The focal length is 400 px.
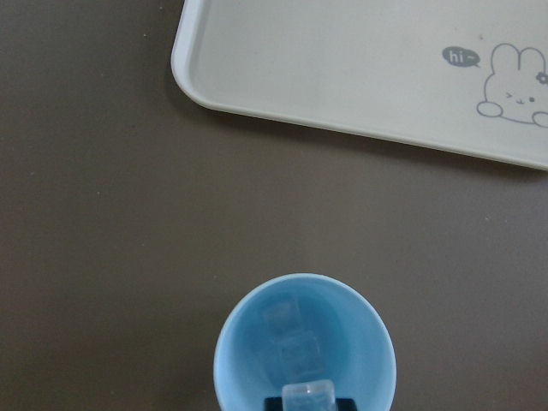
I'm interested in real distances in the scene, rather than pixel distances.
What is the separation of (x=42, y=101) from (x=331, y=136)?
0.198m

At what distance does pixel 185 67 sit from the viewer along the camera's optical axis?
27.3cm

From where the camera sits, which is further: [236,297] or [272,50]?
[272,50]

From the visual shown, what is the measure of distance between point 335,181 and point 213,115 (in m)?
0.095

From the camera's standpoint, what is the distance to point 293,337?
24.1 centimetres

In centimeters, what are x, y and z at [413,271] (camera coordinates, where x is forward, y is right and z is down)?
(25.9, 9.0, 4.4)

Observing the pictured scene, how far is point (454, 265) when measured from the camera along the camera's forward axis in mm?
262

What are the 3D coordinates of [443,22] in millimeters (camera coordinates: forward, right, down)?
(298, 127, -137)

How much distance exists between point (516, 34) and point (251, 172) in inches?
9.02

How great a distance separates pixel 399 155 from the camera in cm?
27.5

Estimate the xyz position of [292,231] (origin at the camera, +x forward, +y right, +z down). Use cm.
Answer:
(26.0, 1.1, 1.8)

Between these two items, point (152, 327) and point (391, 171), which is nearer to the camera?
point (152, 327)

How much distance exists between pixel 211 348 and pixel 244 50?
0.664 feet

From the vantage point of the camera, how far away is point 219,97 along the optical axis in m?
0.274

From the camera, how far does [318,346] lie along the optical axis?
0.239 m

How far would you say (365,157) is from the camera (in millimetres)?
273

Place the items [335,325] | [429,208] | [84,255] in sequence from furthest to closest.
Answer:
[429,208] > [84,255] > [335,325]

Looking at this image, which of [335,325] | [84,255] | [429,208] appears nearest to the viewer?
[335,325]

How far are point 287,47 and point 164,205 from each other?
0.467 feet

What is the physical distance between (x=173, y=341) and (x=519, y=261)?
0.231 m

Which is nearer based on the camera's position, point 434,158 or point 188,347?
point 188,347

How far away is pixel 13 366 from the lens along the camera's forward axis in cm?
23.3

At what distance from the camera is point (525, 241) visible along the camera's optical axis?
10.55 inches
